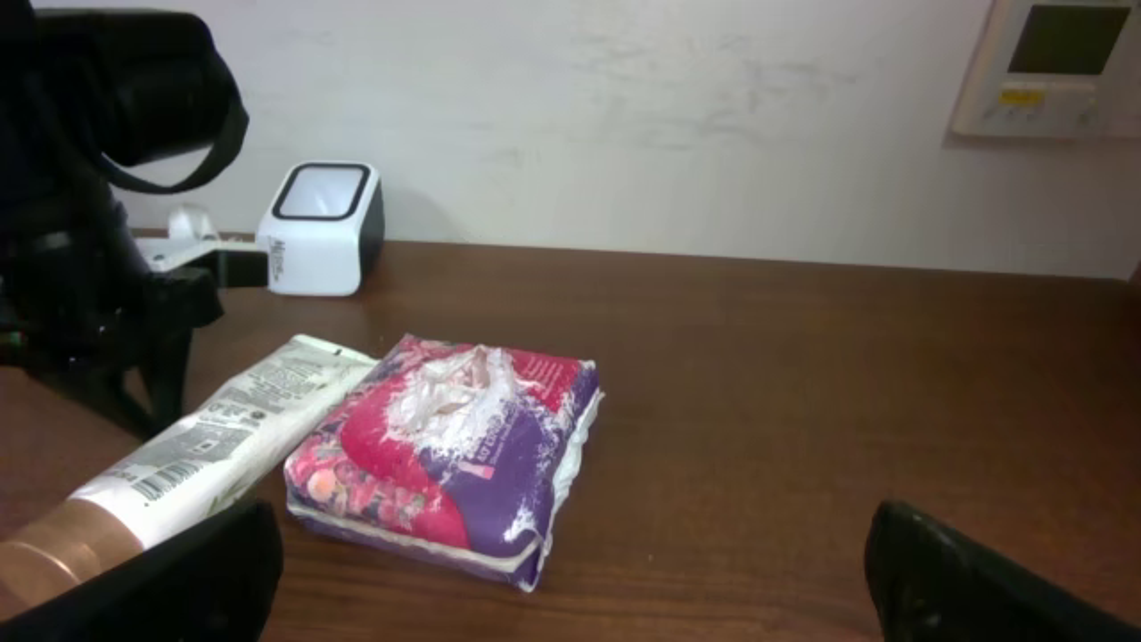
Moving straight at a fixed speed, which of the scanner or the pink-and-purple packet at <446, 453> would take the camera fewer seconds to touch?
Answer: the pink-and-purple packet
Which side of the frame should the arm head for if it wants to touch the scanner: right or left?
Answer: left
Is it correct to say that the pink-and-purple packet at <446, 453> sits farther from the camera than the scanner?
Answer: no
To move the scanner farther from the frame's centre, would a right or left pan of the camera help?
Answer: right
